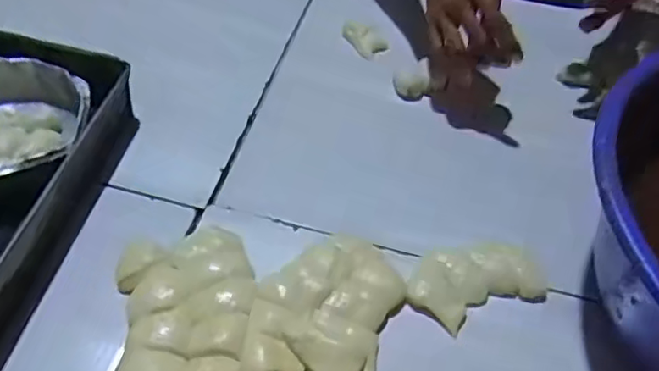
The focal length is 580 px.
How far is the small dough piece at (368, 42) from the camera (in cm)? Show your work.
Opposite edges: (348, 21), (378, 53)
Actual size ≈ 5.5 cm
Size in the image = √((378 − 348)² + (53 − 21)²) = 44 px
Distance = focal length × actual size ÷ size in the image = 580 × 5.5 ÷ 44 = 72.5 cm
